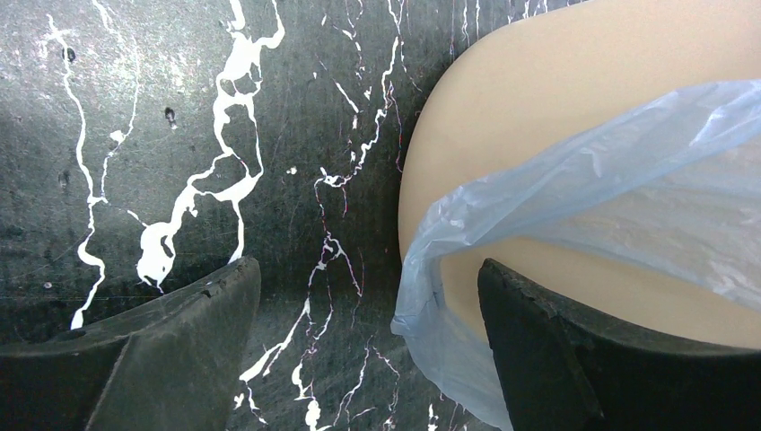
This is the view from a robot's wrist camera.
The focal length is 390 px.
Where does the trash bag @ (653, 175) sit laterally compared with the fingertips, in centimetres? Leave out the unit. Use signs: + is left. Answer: -8.5
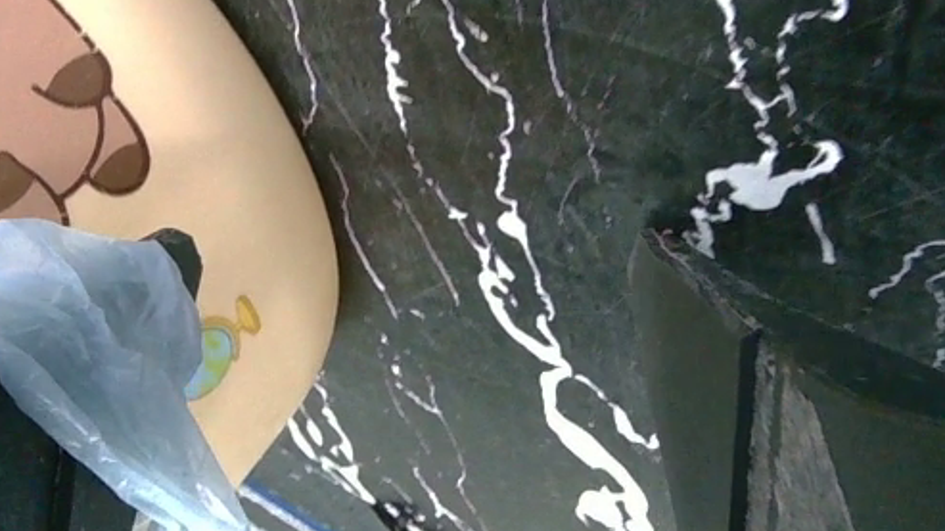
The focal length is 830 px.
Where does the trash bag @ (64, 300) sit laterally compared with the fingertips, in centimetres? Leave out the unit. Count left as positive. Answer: 4.2
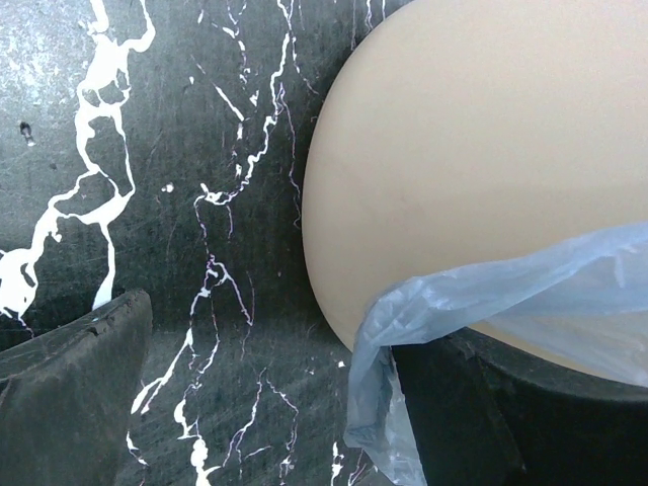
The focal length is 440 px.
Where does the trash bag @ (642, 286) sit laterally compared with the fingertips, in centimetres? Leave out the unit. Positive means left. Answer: -9.0
